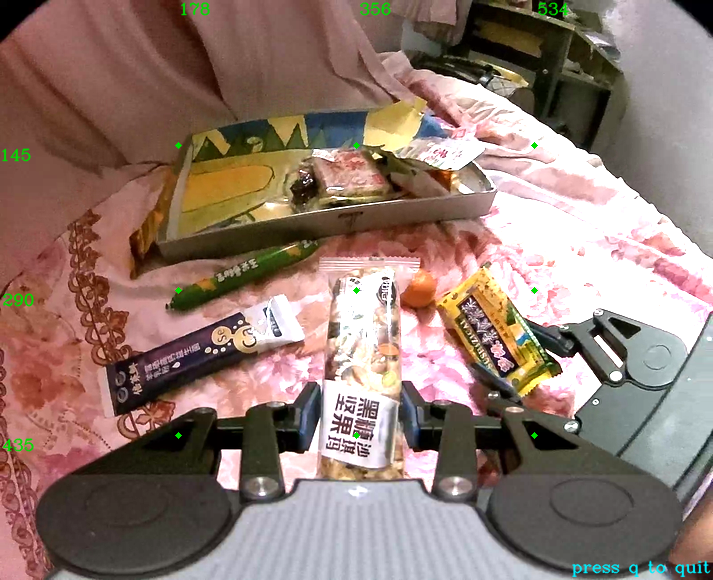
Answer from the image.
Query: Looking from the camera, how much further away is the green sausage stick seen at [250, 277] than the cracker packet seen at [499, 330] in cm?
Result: approximately 4.1 centimetres
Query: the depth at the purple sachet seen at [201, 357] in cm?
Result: approximately 22.5 centimetres
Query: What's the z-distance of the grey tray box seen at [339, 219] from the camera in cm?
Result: approximately 29.6 centimetres
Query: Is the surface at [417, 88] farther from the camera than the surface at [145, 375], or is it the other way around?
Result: the surface at [417, 88]
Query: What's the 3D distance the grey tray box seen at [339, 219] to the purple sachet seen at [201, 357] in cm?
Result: approximately 17.0 centimetres
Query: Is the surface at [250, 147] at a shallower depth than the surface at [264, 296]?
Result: no
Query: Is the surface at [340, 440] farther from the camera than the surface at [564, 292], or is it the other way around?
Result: the surface at [564, 292]
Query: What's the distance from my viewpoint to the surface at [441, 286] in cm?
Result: approximately 29.9 centimetres
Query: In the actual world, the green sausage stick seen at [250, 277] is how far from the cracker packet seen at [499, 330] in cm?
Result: approximately 20.6 centimetres
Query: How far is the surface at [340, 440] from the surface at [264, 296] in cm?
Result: approximately 17.6 centimetres
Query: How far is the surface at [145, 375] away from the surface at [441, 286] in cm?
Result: approximately 26.4 centimetres
